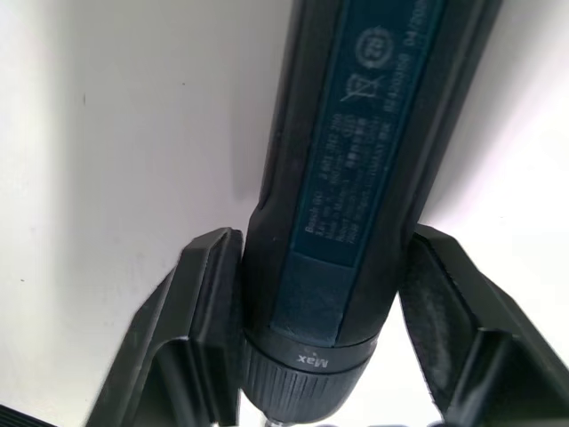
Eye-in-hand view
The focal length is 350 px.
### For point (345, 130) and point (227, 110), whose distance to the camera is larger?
point (227, 110)

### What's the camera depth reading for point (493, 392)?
0.060 m

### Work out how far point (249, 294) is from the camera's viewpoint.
0.081 m

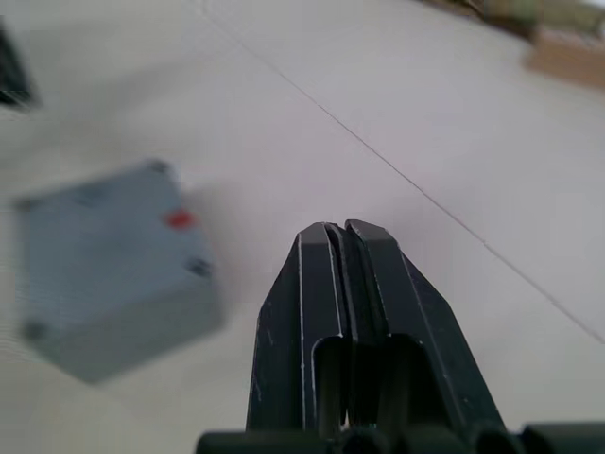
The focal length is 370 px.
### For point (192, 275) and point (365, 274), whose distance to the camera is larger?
point (192, 275)

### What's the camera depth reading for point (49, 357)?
0.137 m

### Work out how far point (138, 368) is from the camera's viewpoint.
0.170 m

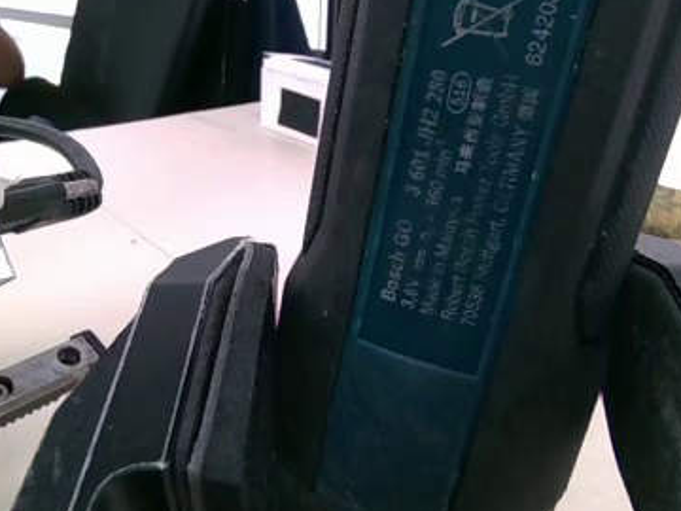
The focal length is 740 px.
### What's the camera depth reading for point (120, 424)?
0.061 m

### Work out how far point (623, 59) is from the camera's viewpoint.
0.064 m

